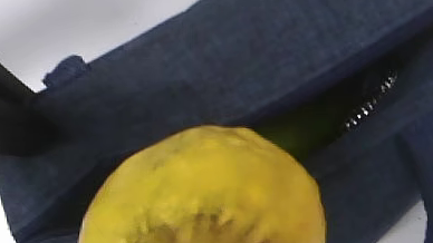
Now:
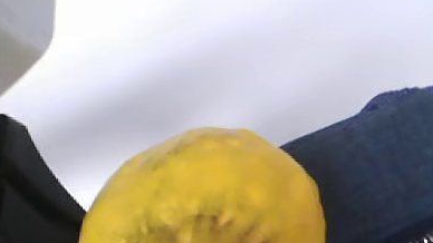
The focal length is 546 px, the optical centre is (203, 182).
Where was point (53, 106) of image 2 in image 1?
[5, 12]
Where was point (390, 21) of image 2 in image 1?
out of view
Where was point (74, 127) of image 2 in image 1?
[29, 32]
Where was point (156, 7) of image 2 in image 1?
out of view
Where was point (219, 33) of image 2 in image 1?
out of view
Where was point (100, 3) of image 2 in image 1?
out of view
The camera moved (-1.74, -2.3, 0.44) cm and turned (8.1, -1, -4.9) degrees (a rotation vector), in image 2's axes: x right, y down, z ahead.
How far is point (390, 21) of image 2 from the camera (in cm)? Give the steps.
In image 1: out of view, so can't triangulate
Estimated depth ≈ 45.3 cm
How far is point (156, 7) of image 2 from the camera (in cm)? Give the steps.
In image 1: out of view, so can't triangulate
Estimated depth ≈ 50.0 cm
